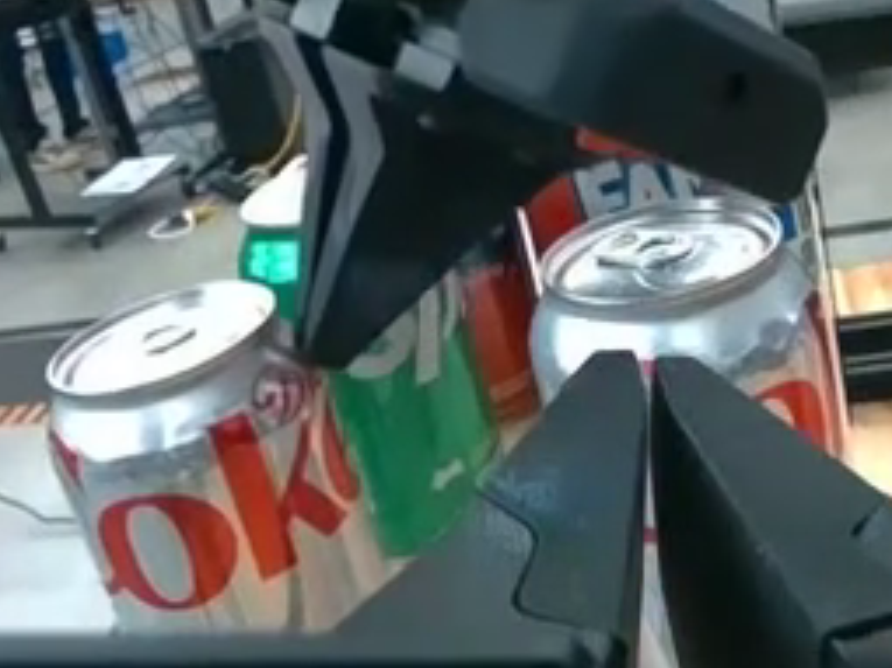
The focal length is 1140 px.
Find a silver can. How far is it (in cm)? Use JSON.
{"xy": [201, 459], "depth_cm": 24.4}
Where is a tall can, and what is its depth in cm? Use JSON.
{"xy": [676, 281], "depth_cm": 22.6}
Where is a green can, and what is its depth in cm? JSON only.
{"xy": [411, 386], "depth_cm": 33.9}
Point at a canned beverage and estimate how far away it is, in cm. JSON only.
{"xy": [505, 267], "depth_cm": 42.4}
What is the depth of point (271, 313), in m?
0.263
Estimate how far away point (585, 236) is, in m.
0.255
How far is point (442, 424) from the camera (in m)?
0.348
